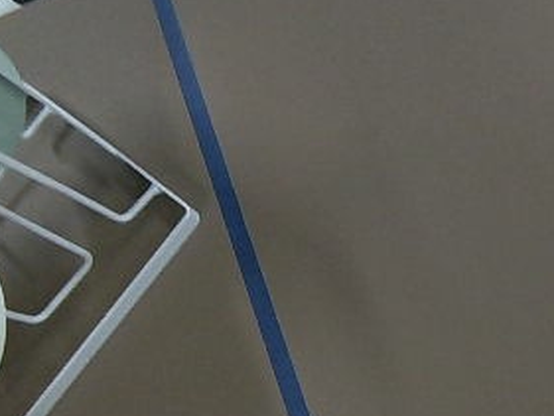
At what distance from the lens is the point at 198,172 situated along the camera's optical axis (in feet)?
1.590

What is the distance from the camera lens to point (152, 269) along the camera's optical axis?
47.3 centimetres

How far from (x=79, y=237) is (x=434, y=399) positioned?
200 millimetres

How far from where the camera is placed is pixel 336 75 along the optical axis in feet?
1.568

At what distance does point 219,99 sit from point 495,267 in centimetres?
17.0

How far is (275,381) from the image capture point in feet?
1.452

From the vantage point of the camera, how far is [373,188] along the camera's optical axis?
456 mm

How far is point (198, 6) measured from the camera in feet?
1.678

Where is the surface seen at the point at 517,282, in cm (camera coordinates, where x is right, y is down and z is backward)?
(11.3, 3.5, -42.2)

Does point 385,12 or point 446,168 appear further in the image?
point 385,12

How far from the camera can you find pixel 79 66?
1.711 ft

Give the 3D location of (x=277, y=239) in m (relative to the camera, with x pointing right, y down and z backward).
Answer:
(0.000, 0.016, -0.463)

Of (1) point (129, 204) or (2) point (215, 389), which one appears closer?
(2) point (215, 389)

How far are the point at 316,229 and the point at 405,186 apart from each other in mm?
49

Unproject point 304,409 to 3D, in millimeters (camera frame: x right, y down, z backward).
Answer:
(13, 96, -435)

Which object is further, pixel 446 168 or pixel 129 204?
pixel 129 204

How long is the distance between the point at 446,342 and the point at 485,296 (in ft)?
0.094

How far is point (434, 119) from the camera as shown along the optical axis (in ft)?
1.498

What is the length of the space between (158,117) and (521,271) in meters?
0.207

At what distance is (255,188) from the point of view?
1.554 ft

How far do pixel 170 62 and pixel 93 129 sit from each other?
0.054 meters
